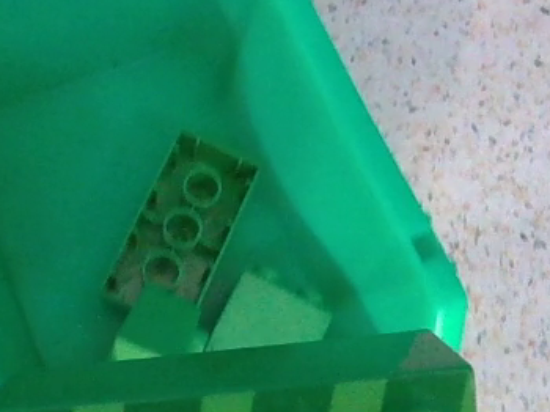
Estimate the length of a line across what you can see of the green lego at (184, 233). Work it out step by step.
Real size ≈ 3.0 cm
Edges: (141, 212), (221, 251)
Apparent size = √((221 - 141)² + (251 - 212)²) = 89 px
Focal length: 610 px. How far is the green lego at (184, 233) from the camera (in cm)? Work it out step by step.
Distance = focal length · real size / apparent size = 610 · 3.0 / 89 = 20.6 cm
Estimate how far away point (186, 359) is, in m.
0.090
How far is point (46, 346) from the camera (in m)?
0.209
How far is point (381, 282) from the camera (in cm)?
17.5
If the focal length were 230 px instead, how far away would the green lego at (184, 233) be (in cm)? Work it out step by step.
Distance = focal length · real size / apparent size = 230 · 3.0 / 89 = 7.8 cm
